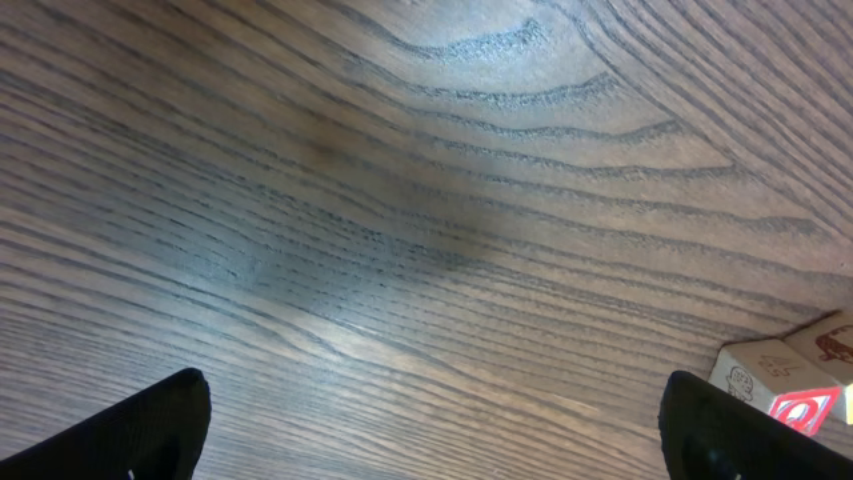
To get my fingers lined up with the red-faced cube at column 763, row 372, which way and how far do I move sideways? (Unit: centimeters) No need to be exact. Leave out the unit. Use signs: + is right.
Answer:
+14
How far forward must the end effector still travel before its fingertips draw level with the red-faced cube at column 763, row 372? (Unit: centimeters) No need to be exact. Leave out the unit.
Answer:
7
